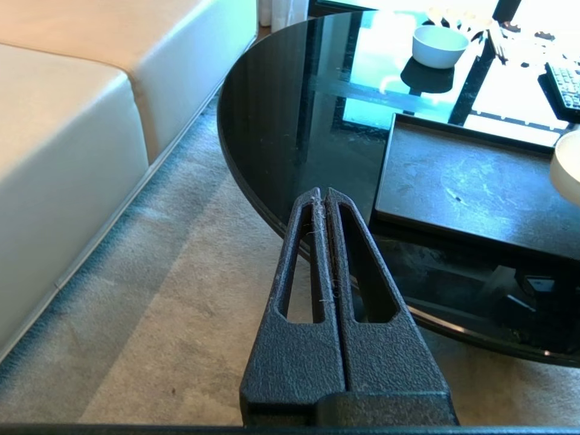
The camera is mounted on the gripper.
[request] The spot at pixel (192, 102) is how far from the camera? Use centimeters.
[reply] 114.4 centimeters.
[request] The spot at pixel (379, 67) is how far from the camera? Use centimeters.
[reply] 81.4 centimeters.
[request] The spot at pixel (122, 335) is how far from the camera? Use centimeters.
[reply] 83.7 centimeters.
